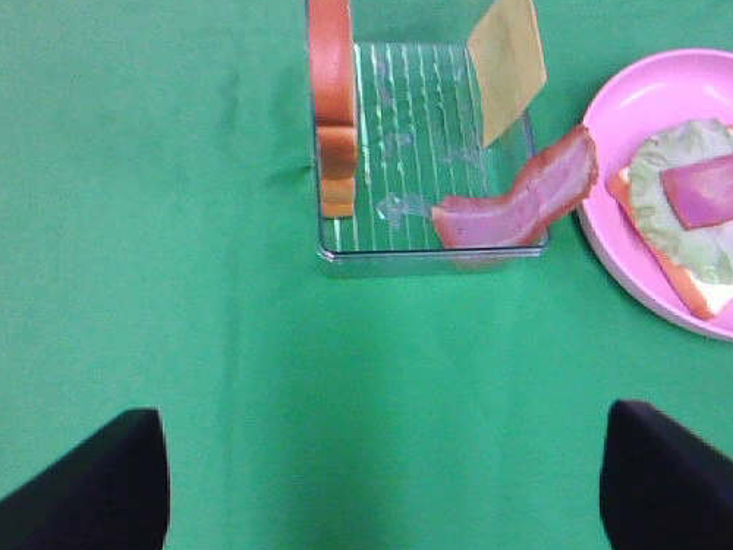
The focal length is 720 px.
How far away from the viewer does the point at (16, 294) sit?
A. 40.3cm B. 27.5cm
A. 40.3cm
Range to the point at (223, 490)?
A. 38.6cm B. 9.9cm C. 24.6cm D. 15.6cm
A. 38.6cm
Depth estimate for the point at (563, 376), please.
A. 29.3cm B. 43.4cm
B. 43.4cm
Please determine how far apart the point at (223, 490) and the point at (636, 238) are.
A. 2.9cm B. 6.3cm C. 13.7cm D. 29.6cm
D. 29.6cm
From the point at (449, 203), how far is the point at (115, 292)?
A. 4.5cm B. 2.1cm C. 9.6cm D. 20.5cm
D. 20.5cm
From the camera, how far is the point at (449, 203)?
A. 45.2cm B. 94.8cm
A. 45.2cm
